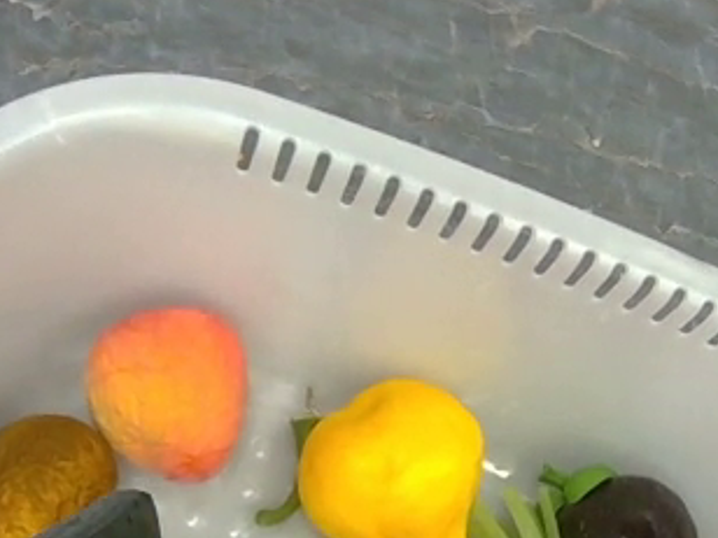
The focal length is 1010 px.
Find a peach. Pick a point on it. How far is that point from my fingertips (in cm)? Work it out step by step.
Where the fingertips would meet: at (446, 513), depth ≈ 14.9 cm
Peach: at (164, 362), depth ≈ 36.7 cm
Forward = object depth − fingertip depth = 36.7 − 14.9 = 21.8 cm
Right of the fingertips ≈ -10.6 cm
Down from the fingertips ≈ -2.8 cm
Total distance = √(forward² + right² + down²) = √(21.8² + (-10.6)² + (-2.8)²) = 24.4 cm
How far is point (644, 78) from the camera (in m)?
0.584
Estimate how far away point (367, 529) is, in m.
0.386
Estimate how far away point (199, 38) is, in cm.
49.2
